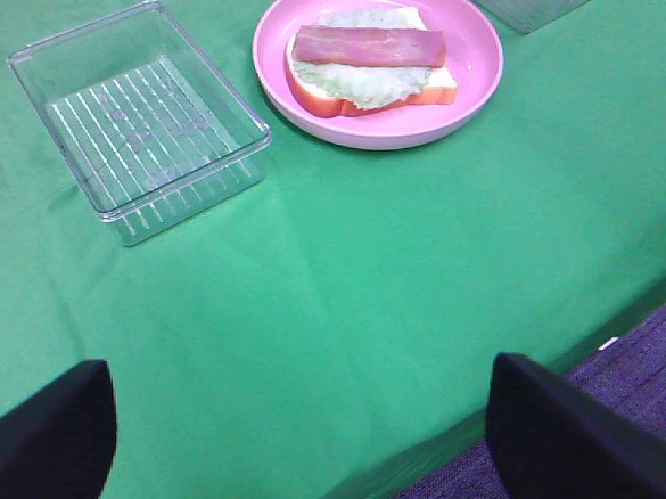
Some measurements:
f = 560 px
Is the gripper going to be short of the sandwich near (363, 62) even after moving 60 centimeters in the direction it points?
no

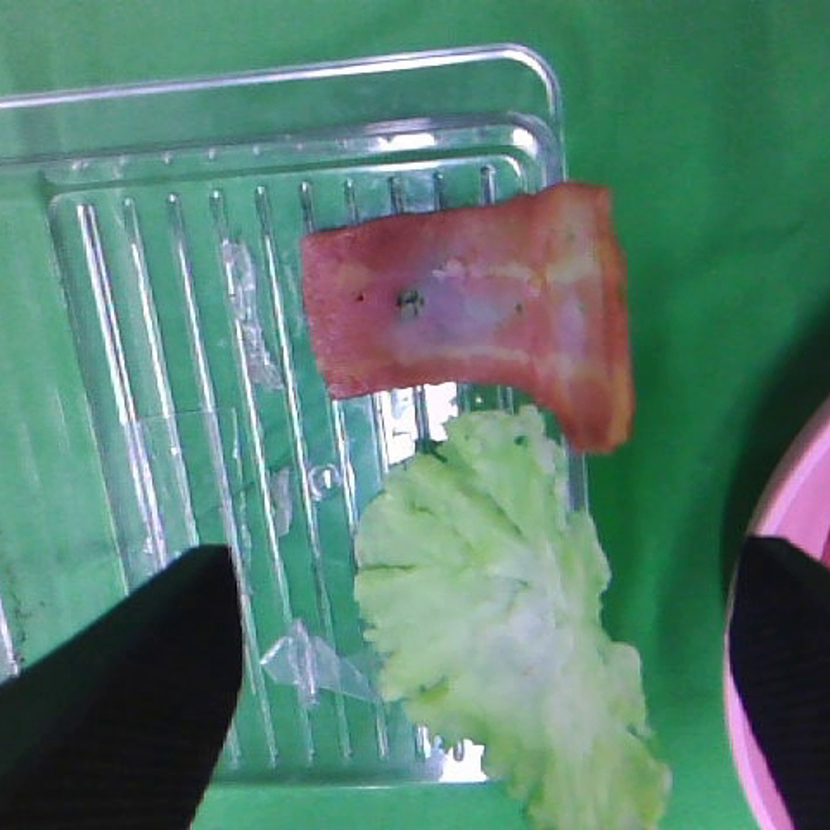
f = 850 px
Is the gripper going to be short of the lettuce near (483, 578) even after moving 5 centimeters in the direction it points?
yes

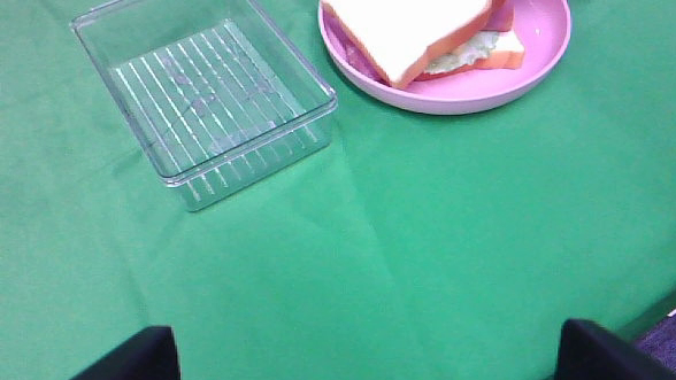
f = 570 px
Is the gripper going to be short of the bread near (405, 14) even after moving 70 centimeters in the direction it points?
no

